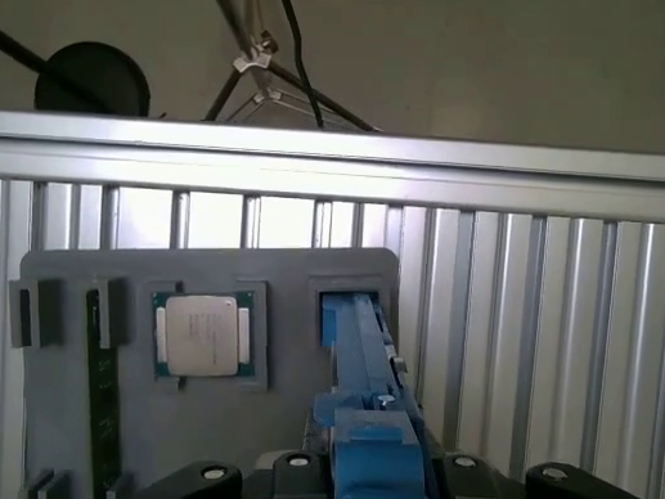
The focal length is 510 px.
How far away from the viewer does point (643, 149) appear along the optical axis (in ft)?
3.665

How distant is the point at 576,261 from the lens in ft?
0.947

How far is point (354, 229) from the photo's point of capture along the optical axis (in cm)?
28.3

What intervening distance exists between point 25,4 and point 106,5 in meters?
0.172

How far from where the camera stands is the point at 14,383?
0.274 metres

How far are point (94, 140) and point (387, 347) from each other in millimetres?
201

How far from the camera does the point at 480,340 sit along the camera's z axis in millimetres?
285

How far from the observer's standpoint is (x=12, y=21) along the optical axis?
1.073 meters

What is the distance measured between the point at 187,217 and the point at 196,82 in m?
0.888

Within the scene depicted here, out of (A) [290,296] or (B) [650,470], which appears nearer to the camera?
(A) [290,296]

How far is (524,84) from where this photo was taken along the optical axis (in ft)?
3.657

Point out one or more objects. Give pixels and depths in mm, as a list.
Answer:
- green memory stick (103, 381): 249 mm
- square silver chip (202, 333): 245 mm
- holder (77, 277): 255 mm

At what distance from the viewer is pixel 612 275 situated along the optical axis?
11.38 inches

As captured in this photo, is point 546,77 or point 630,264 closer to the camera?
point 630,264

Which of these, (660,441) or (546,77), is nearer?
(660,441)

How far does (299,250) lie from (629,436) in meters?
0.216

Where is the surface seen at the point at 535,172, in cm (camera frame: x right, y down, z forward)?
(11.2, -4.2, 28.4)

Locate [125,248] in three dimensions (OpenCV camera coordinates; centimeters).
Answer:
(-10.6, 0.0, 25.9)
